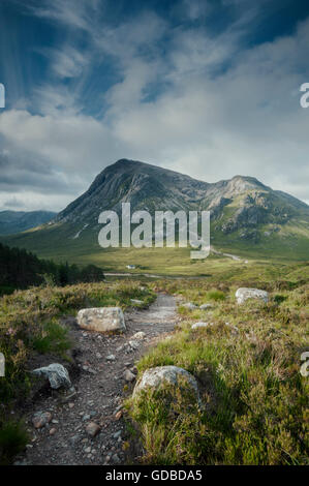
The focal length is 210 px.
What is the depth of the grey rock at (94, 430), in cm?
388.7
